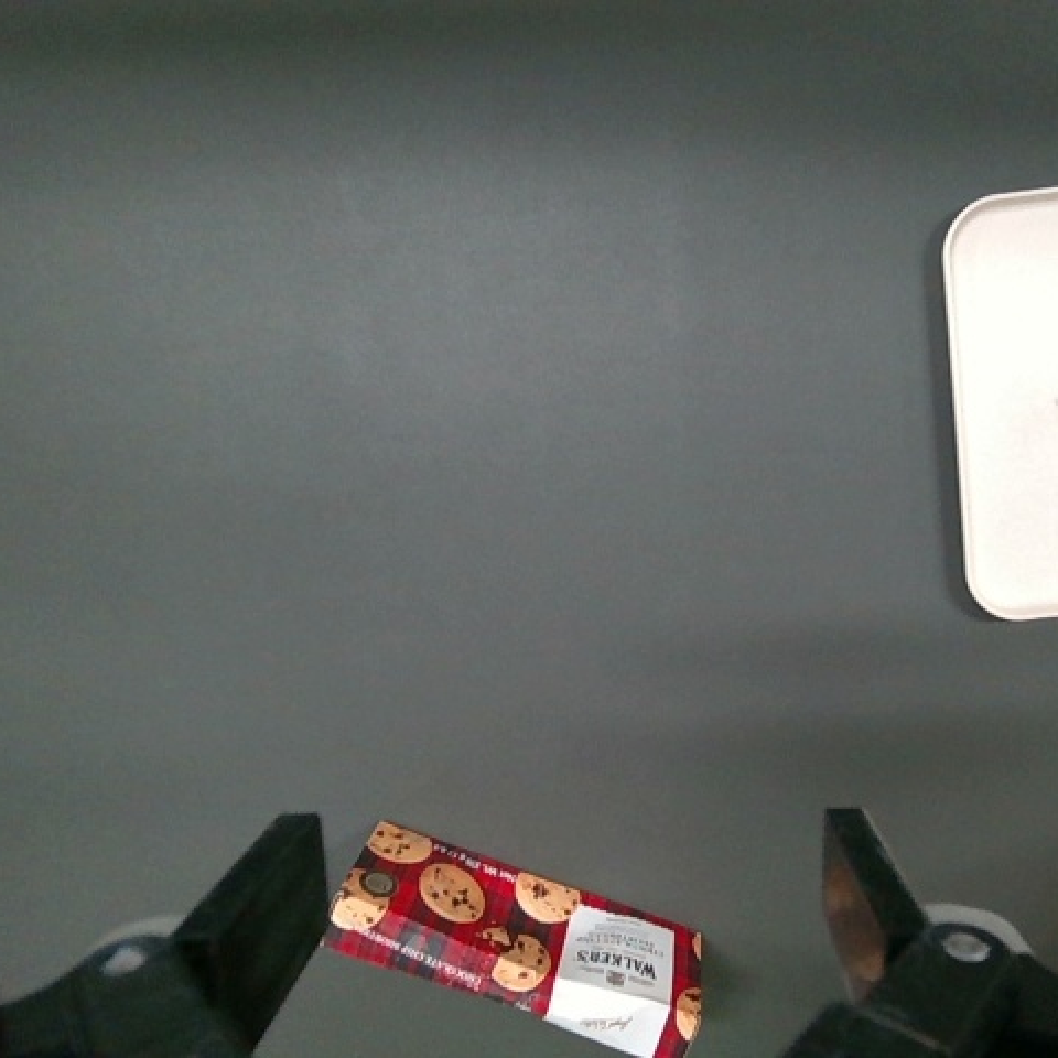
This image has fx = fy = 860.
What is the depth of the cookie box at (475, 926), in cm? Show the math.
Actual size ≈ 23.5 cm
Edge pixels: (344, 880), (700, 1005)
Size in pixels = √((700 - 344)² + (1005 - 880)²) = 377 px
Depth = focal length × actual size / size in pixels = 860 × 23.5 / 377 = 53.6 cm
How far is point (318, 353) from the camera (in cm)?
56.0
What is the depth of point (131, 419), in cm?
57.0
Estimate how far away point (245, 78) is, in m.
0.539
